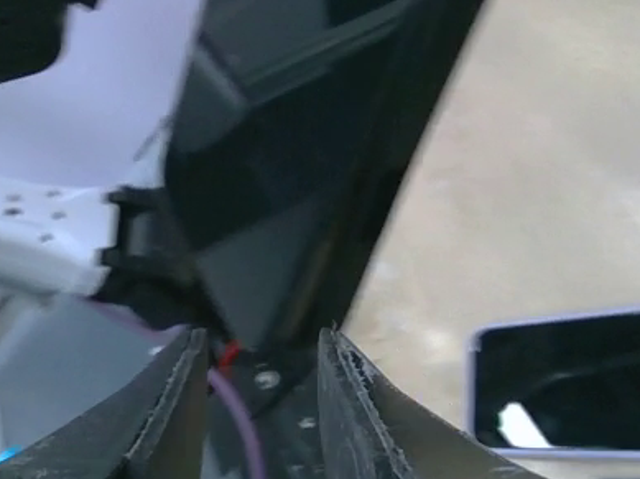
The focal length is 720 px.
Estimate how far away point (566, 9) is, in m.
0.469
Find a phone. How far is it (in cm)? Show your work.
Location: (637, 382)
Edge pixels: (625, 310), (625, 456)
Apparent size = 456 - 310 = 146 px
Real size: about 7.3 cm
Distance = focal length * real size / apparent size = 720 * 7.3 / 146 = 36.0 cm
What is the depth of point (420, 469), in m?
0.077
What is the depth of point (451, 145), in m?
0.503
